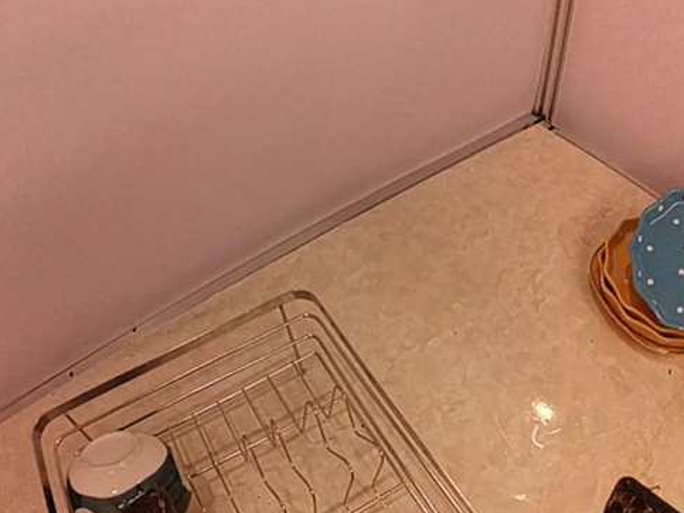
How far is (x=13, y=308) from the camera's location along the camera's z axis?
0.487 meters

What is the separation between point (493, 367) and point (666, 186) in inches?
19.55

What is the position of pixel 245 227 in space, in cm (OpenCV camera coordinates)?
(-12.4, -3.7, 63.7)

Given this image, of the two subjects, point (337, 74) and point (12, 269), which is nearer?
point (12, 269)

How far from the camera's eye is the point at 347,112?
0.623m

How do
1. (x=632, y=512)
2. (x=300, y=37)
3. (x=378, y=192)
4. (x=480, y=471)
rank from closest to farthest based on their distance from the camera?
(x=632, y=512), (x=480, y=471), (x=300, y=37), (x=378, y=192)

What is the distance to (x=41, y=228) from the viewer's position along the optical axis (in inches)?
18.14

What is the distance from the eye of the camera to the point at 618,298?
506mm

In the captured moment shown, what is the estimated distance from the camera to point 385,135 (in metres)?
0.686

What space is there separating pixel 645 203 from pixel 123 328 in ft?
2.536

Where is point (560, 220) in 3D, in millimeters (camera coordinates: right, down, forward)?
(306, -52, 658)

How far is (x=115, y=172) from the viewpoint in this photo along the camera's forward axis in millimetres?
481

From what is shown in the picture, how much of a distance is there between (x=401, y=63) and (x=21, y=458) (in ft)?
2.251

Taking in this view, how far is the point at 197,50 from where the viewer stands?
0.454 metres

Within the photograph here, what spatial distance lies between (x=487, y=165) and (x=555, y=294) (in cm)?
26.3

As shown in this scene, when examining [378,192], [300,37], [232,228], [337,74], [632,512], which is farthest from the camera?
[378,192]

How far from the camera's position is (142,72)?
0.435 meters

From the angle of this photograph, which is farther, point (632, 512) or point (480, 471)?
point (480, 471)

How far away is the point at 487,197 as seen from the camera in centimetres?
70.2

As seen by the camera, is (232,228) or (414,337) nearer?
(414,337)

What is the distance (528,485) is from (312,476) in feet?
0.692

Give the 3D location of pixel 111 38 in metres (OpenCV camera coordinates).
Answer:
(-0.213, -0.197, 0.395)

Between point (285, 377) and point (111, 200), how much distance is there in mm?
268
